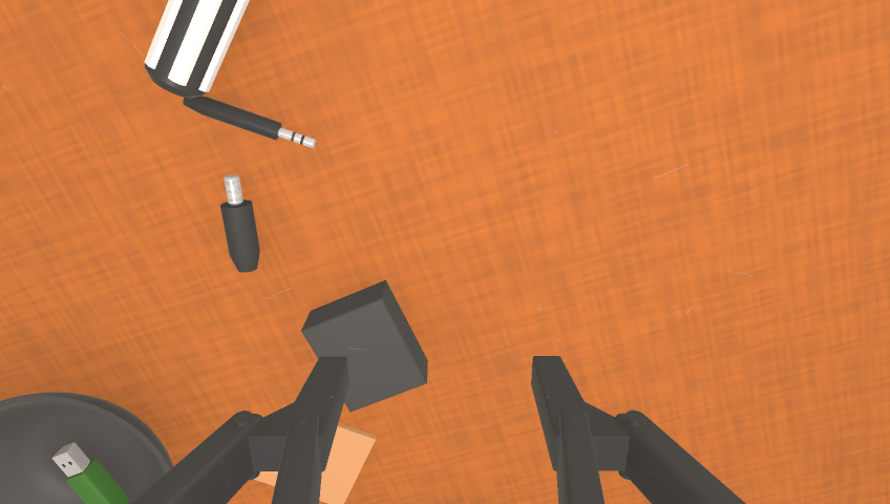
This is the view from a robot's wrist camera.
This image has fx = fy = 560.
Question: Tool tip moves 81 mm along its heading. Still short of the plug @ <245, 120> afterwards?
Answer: No.

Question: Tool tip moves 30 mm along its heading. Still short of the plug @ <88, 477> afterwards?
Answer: Yes.

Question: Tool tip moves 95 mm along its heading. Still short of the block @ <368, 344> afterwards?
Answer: No.

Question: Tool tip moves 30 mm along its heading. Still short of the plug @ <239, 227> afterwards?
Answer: Yes.

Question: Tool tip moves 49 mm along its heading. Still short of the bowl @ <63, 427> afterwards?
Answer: Yes.

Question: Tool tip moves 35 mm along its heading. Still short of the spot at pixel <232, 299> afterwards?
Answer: Yes.

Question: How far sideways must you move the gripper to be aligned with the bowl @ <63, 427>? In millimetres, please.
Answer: Should be 173 mm left.

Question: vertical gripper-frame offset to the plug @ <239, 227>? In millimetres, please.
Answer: Offset is 29 mm up.

